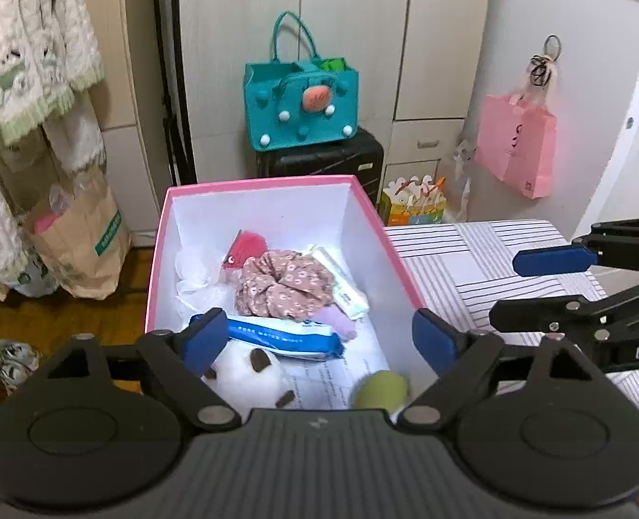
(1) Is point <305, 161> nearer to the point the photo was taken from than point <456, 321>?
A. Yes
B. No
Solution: B.
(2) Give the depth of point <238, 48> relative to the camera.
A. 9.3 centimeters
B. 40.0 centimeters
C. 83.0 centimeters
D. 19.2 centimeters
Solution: C.
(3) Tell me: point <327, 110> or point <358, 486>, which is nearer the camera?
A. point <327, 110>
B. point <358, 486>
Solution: B.
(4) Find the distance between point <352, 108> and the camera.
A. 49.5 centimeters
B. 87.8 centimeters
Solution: B.
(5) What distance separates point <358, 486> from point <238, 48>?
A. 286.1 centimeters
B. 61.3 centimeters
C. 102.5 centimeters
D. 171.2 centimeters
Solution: C.
